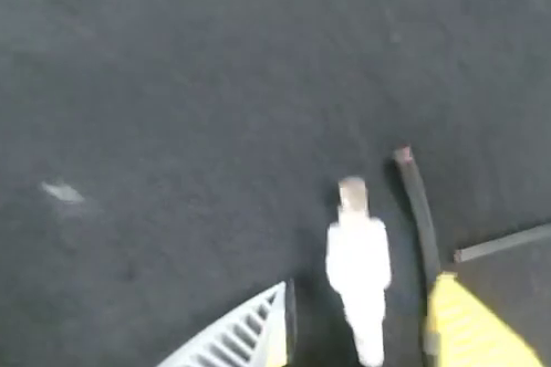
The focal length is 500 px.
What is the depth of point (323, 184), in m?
0.134
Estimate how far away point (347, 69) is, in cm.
12.6
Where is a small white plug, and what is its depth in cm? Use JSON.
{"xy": [357, 269], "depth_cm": 12.9}
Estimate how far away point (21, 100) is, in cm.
10.6
